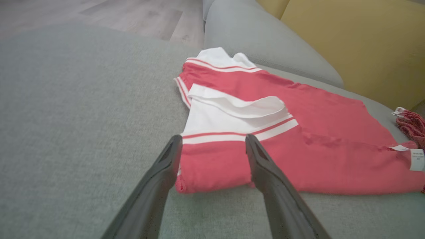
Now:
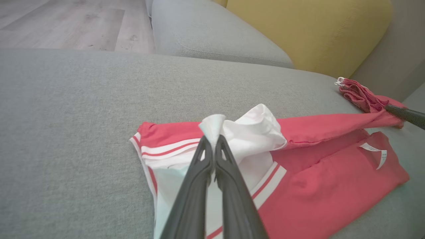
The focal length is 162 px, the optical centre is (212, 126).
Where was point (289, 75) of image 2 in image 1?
[341, 94]
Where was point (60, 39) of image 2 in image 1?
[124, 29]
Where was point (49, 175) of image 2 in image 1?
[105, 132]
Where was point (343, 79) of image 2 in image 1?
[403, 109]
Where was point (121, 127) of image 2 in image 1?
[171, 106]
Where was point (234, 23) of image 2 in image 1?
[287, 35]
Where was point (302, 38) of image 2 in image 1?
[360, 60]
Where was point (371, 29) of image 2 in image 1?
out of view
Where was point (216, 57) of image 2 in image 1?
[264, 64]
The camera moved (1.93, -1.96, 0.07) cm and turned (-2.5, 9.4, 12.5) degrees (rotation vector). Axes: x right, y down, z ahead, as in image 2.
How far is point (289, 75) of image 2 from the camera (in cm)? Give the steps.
Match in image 1: (341, 94)
Lens distortion: small
Without the rotation = (341, 94) rotated by (2.5, -9.4, -12.5) degrees = (294, 68)
Parallax in y = 68 − 75 = -7 px, too small to triangulate
Depth ≈ 44.2 cm
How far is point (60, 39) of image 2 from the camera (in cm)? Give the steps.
Match in image 1: (124, 29)
Lens distortion: too large to triangulate
Depth ≈ 102.1 cm
